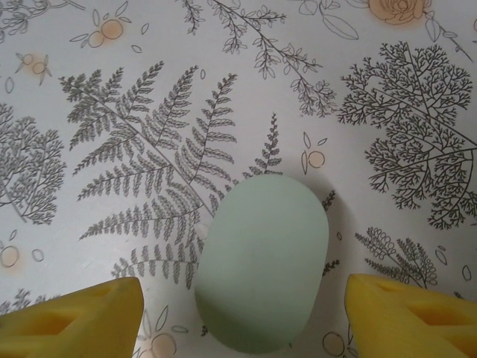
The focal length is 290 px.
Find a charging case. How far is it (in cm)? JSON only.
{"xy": [262, 261], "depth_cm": 9.5}
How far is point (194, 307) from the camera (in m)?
0.118
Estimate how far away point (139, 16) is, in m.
0.153
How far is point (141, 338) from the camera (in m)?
0.117
